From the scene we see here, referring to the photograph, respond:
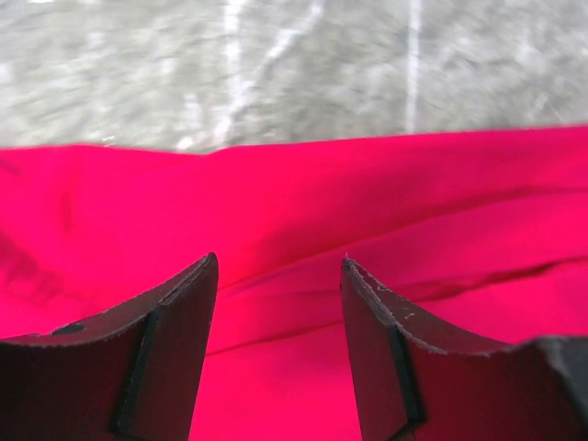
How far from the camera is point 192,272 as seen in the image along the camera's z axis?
12.4 centimetres

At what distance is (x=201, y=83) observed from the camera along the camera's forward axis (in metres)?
0.204

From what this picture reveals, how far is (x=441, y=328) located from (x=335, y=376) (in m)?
0.153

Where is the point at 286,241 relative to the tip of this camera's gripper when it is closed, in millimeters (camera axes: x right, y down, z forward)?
(2, -7, 58)

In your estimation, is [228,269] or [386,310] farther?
[228,269]

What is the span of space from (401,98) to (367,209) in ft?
0.225

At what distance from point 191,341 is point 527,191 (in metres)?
0.210

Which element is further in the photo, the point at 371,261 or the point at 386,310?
the point at 371,261

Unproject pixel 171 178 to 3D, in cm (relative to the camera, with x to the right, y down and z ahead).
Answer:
(-6.9, -2.5, 20.4)

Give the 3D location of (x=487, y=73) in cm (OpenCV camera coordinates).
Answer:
(11.7, -9.0, 21.4)

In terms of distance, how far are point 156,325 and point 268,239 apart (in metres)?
0.124

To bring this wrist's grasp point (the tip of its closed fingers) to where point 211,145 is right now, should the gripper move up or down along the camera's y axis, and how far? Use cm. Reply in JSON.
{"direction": "up", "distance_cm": 6.2}

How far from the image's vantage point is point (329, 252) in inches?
8.25

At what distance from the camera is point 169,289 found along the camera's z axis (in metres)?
0.105

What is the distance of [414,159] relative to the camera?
0.694ft

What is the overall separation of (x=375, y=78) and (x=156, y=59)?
0.413ft

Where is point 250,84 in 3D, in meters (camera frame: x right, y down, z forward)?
(-0.024, -0.080, 0.206)

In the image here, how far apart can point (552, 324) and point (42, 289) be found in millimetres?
303

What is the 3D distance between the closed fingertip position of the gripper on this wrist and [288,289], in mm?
63

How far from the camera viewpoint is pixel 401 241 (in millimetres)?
212

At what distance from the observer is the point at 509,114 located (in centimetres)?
21.7

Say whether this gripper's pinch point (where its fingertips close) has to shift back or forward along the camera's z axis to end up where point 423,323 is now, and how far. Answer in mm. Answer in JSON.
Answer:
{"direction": "back", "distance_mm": 67}

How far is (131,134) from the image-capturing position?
203mm

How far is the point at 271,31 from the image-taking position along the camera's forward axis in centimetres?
20.4
